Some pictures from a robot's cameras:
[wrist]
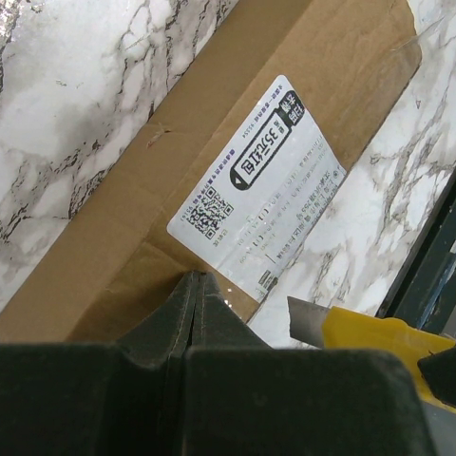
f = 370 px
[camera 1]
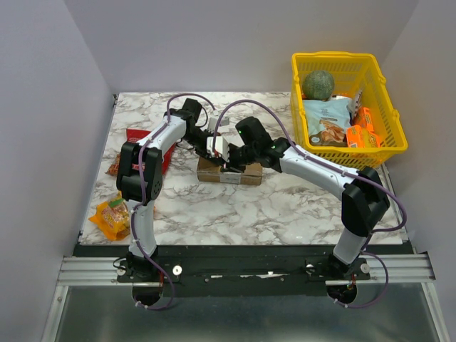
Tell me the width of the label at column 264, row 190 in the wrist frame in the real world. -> ~2.9 inches
